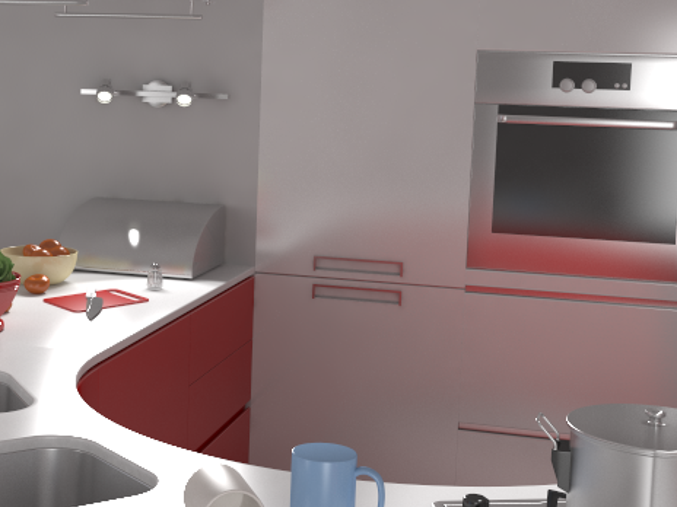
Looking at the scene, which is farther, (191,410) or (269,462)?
(269,462)

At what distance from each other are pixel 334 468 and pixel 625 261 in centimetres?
212

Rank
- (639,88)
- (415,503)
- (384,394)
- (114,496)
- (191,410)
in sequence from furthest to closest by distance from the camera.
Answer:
(384,394) → (639,88) → (191,410) → (114,496) → (415,503)

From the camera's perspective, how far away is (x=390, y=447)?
3736mm

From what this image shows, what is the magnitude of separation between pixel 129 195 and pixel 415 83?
0.90 m

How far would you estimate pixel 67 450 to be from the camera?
79.2 inches

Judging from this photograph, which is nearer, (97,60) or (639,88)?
(639,88)

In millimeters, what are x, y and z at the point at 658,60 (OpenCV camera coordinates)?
(826, -504, 3451)

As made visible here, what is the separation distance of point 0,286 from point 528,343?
1.57 metres

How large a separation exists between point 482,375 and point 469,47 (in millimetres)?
903

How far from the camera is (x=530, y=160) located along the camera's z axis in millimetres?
3551

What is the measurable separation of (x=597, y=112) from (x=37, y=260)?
4.98 ft

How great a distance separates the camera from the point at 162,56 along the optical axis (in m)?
3.71

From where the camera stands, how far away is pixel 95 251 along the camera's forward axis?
3.51 m

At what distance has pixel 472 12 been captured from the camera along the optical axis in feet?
11.6

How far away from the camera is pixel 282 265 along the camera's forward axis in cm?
373

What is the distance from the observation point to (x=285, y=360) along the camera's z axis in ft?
12.3

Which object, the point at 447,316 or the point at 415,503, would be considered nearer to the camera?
the point at 415,503

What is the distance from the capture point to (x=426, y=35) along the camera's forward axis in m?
3.56

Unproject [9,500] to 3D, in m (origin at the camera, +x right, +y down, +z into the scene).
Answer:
(-0.51, 0.38, 1.98)

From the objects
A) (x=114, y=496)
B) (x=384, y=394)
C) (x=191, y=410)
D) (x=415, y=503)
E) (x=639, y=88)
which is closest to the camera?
(x=415, y=503)

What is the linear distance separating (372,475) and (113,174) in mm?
2369

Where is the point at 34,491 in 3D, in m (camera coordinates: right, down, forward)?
(-0.48, 0.37, 2.01)
